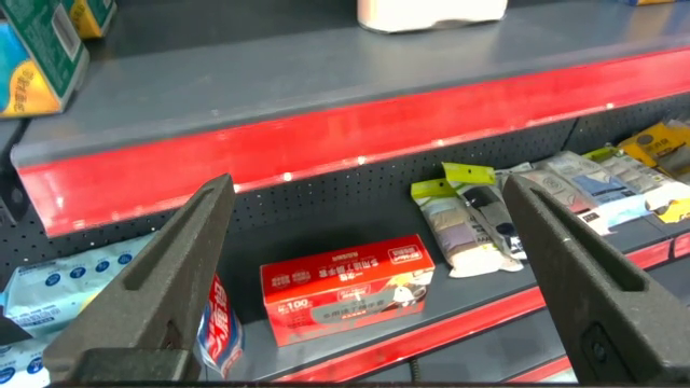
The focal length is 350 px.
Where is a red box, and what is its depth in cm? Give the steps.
Pixel: (345, 286)
Edge pixels: (265, 307), (433, 273)
Size in the image = sqrt((433 - 265)**2 + (307 - 273)**2) = 171 px
Actual size ~ 23.6 cm
Depth = focal length * actual size / size in the image = 350 * 23.6 / 171 = 48.3 cm
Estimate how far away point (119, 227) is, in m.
0.588
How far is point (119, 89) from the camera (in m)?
0.254
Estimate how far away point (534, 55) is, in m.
0.284
